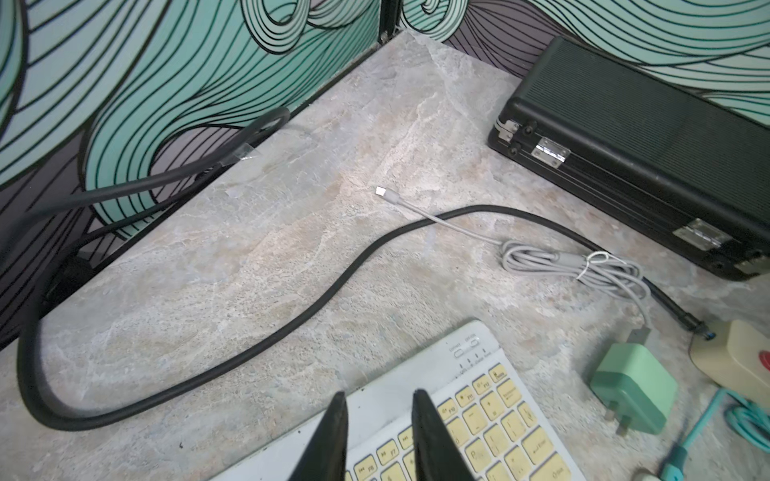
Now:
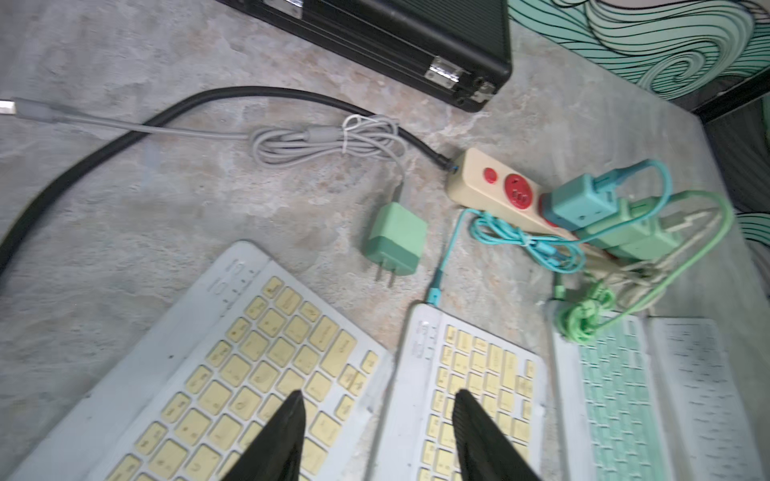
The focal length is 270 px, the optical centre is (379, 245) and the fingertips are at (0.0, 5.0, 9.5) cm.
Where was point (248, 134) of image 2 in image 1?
[499, 241]
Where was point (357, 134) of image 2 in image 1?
[598, 268]
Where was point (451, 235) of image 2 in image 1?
[700, 413]
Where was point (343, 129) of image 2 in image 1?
[587, 260]
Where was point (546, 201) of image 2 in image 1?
out of view
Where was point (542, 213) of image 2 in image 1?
out of view
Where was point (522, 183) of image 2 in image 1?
out of view
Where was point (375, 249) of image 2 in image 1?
[613, 385]
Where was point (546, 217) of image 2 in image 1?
out of view
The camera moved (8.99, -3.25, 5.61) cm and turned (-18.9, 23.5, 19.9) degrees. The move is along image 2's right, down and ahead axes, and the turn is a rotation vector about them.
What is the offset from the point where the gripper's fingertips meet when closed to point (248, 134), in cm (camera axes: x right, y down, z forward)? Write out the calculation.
Match in image 1: (499, 241)
Lens distortion: small
Without the rotation = (499, 241) rotated by (18.9, -23.5, -19.9) degrees = (363, 131)
Disparity in x = 363 - 248 = 115 px
Pixels from centre = 363 - 379 = -16 px
Depth = (focal length * move right - pixels from centre * move ahead) / disparity = (270 * 8.99 - (-16) * 5.61) / 115 = (2427.3 - (-89.76)) / 115 = 2517.06 / 115 = 21.9 cm
Right of the camera ~ -10.7 cm
Down from the camera ~ -8.4 cm
From the fingertips = (right, down, depth) - fingertips = (-10.7, -8.4, 21.9) - (0.0, 5.0, 9.5) = (-10.7, -13.4, 12.4) cm
Between the fingers? no
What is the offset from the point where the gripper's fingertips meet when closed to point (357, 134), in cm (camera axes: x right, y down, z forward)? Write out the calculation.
Match in image 1: (598, 268)
Lens distortion: small
Without the rotation = (598, 268) rotated by (18.9, -23.5, -19.9) degrees = (444, 134)
Disparity in x = 444 - 357 = 87 px
Pixels from centre = 444 - 379 = 65 px
Depth = (focal length * move right - pixels from centre * move ahead) / disparity = (270 * 8.99 - 65 * 5.61) / 87 = (2427.3 - 364.65) / 87 = 2062.65 / 87 = 23.7 cm
Right of the camera ~ -2.0 cm
Down from the camera ~ -9.1 cm
From the fingertips = (right, down, depth) - fingertips = (-2.0, -9.1, 23.7) - (0.0, 5.0, 9.5) = (-2.0, -14.1, 14.2) cm
Between the fingers? no
